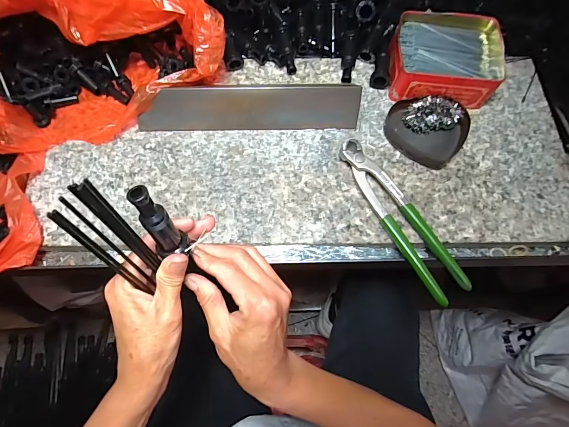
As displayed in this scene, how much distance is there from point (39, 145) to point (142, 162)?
0.418 feet

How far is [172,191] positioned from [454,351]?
94.2 centimetres

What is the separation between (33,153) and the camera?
39.5cm

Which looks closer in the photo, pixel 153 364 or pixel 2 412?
pixel 153 364

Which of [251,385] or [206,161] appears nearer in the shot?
[251,385]

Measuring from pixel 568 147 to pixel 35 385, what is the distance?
1.313m

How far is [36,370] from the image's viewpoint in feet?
3.138

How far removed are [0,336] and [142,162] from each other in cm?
99.8

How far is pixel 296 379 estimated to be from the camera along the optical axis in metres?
0.291

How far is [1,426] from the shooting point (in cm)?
91.7

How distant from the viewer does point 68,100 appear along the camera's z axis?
42.7cm

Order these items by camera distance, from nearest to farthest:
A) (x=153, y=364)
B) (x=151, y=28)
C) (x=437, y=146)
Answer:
1. (x=153, y=364)
2. (x=151, y=28)
3. (x=437, y=146)

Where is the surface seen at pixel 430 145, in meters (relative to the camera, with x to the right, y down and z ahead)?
(0.173, -0.081, 0.431)

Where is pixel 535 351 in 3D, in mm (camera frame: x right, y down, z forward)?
(472, 262, 691)

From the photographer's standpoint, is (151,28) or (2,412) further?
(2,412)

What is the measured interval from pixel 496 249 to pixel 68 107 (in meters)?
0.545

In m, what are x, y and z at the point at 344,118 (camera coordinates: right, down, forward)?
(0.073, -0.117, 0.438)

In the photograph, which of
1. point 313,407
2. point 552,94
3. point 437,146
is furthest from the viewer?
point 552,94

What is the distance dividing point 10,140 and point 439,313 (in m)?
1.122

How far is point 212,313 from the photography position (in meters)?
0.272

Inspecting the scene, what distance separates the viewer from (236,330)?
26.4cm

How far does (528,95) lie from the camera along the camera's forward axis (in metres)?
0.468

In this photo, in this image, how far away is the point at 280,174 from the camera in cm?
41.4
